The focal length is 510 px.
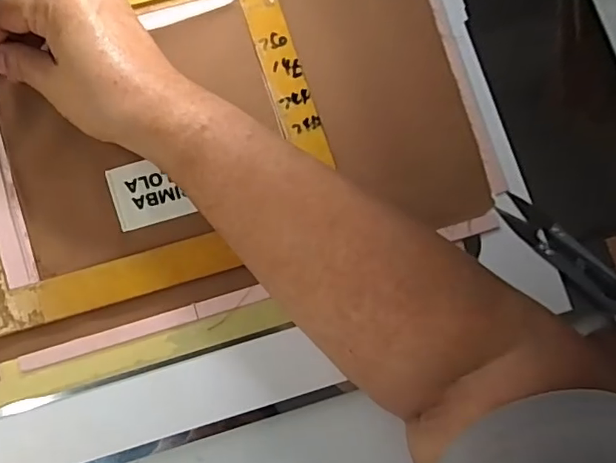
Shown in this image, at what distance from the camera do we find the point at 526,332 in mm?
253

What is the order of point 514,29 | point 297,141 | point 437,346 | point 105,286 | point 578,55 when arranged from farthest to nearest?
point 514,29 → point 578,55 → point 297,141 → point 105,286 → point 437,346

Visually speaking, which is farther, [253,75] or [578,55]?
[578,55]

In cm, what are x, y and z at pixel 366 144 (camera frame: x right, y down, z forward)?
(3.5, -5.6, 36.9)

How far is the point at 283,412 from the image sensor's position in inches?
12.07

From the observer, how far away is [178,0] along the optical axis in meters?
0.340

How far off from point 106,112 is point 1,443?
0.201m

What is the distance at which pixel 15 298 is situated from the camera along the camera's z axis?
0.899 feet

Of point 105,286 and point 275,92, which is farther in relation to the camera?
point 275,92

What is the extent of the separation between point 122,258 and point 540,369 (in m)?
0.226

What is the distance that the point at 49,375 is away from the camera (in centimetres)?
27.6

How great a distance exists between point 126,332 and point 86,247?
5.9cm

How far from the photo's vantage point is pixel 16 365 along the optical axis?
270mm

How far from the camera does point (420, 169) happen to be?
0.366 m

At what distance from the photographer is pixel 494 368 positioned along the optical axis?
0.830ft

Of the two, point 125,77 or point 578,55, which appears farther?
point 578,55

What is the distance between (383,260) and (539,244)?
0.148 m

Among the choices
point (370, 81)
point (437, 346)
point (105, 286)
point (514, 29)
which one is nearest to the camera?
point (437, 346)

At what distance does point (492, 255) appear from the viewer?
36.1cm

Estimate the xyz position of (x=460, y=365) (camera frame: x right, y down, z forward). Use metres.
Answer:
(0.069, 0.065, 0.256)

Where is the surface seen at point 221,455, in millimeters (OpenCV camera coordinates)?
(-55, 140, 304)

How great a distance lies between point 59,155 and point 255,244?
0.468 ft

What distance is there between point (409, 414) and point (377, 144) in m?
0.178
